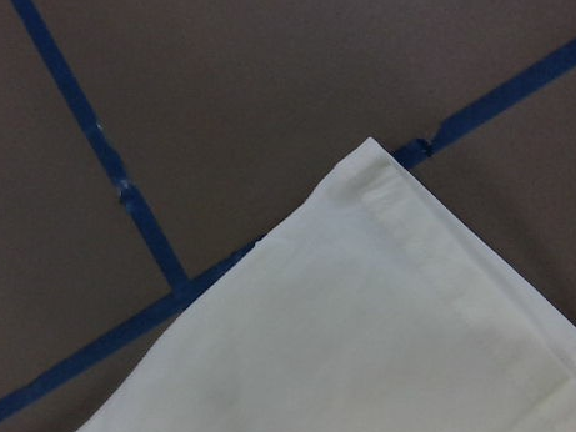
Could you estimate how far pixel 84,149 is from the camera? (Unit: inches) Roughly 11.3 in.
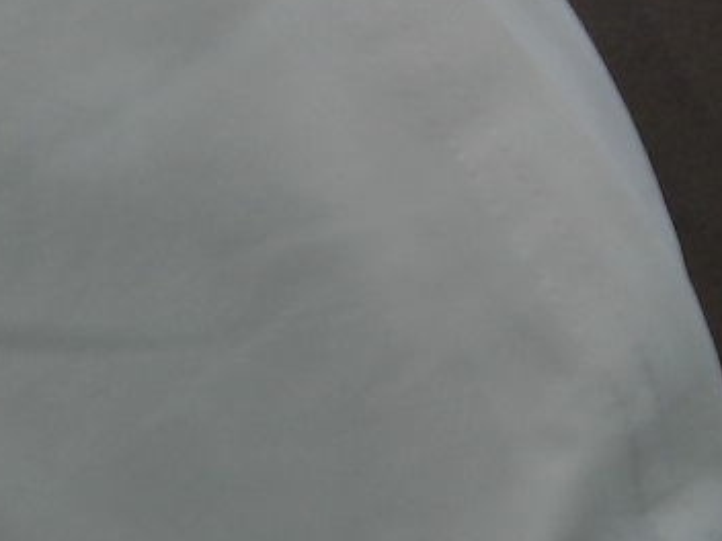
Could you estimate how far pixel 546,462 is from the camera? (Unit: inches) Roughly 5.7 in.
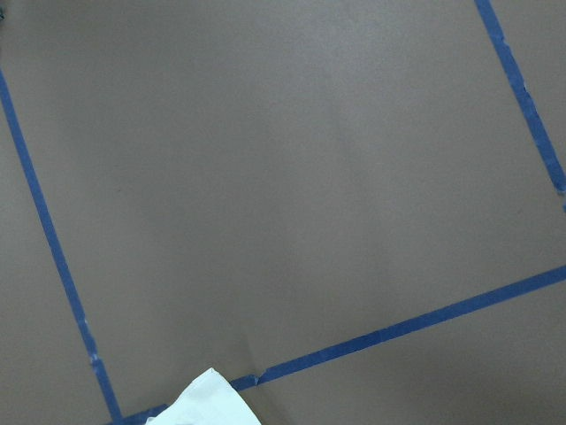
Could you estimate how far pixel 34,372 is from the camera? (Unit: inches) Roughly 14.1 in.
